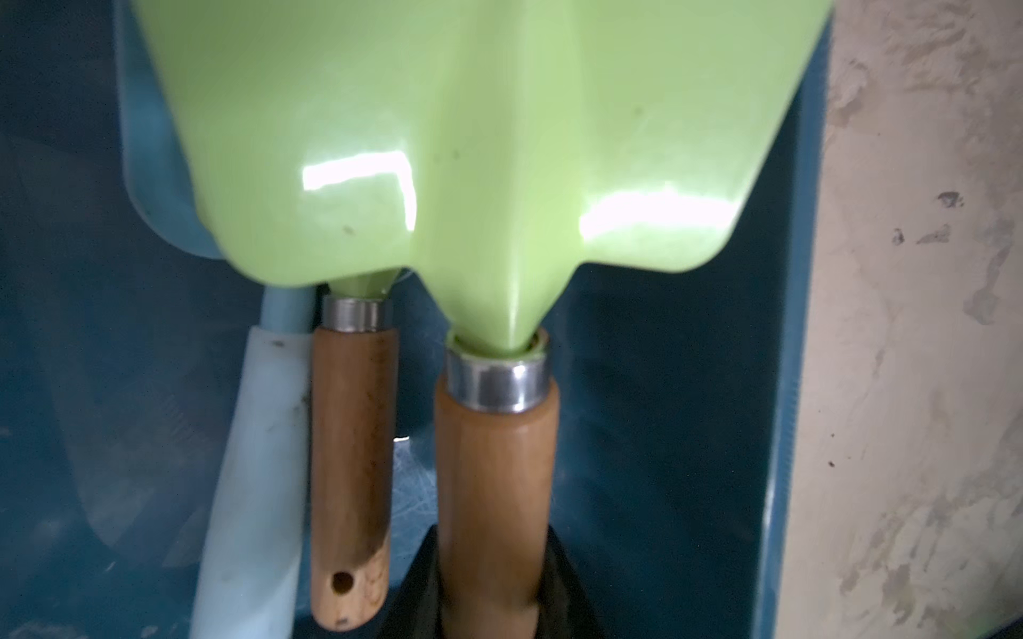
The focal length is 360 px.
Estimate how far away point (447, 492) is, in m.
0.07
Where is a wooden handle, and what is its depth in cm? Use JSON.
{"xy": [353, 358], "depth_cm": 8.9}
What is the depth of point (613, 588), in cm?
12.6
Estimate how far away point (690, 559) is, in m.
0.10
